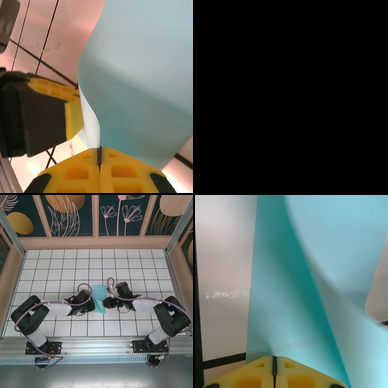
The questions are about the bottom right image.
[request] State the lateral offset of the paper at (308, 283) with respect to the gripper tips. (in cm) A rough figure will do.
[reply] 2 to the right
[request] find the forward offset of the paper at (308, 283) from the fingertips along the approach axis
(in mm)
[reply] 30
